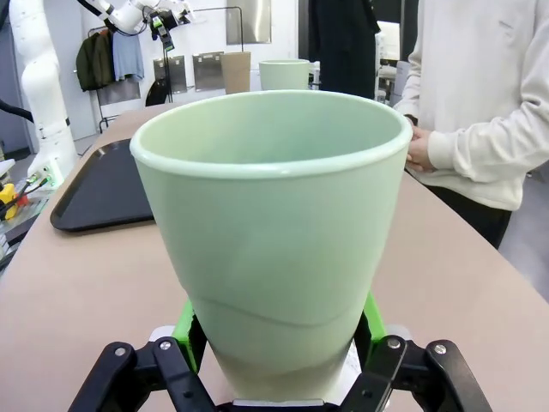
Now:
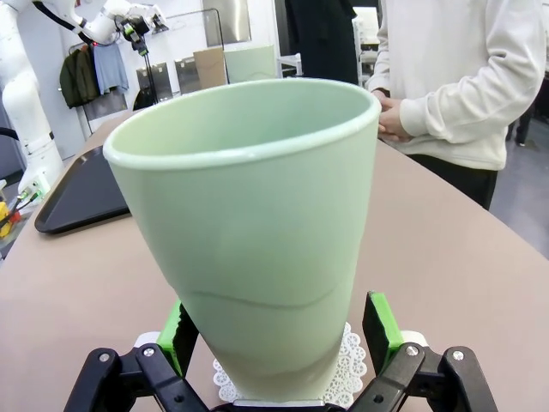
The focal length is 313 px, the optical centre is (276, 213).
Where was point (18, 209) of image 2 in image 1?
[26, 193]
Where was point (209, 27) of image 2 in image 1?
[230, 24]
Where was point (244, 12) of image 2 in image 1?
[267, 13]
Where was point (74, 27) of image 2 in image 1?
[100, 13]
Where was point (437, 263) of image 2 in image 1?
[464, 310]
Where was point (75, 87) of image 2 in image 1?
[91, 71]
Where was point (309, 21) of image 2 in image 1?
[333, 32]
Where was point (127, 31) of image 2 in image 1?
[155, 24]
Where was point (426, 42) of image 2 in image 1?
[461, 77]
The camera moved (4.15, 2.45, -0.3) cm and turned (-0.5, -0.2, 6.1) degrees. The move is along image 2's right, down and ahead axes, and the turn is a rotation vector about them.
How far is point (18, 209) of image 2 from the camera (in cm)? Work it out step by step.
In image 1: (26, 193)
Lens distortion: too large to triangulate
Depth by eye ≈ 68.2 cm
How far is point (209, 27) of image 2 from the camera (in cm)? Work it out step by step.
In image 1: (230, 24)
Lens distortion: too large to triangulate
Depth by eye ≈ 336.0 cm
